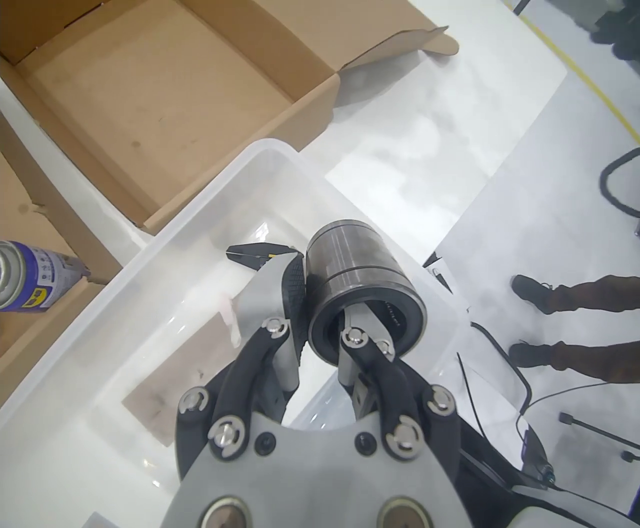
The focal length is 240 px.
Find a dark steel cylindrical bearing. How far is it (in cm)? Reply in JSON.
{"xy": [360, 281], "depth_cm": 10.4}
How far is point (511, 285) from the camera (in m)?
1.056
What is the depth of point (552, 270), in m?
1.108
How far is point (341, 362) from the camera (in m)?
0.094
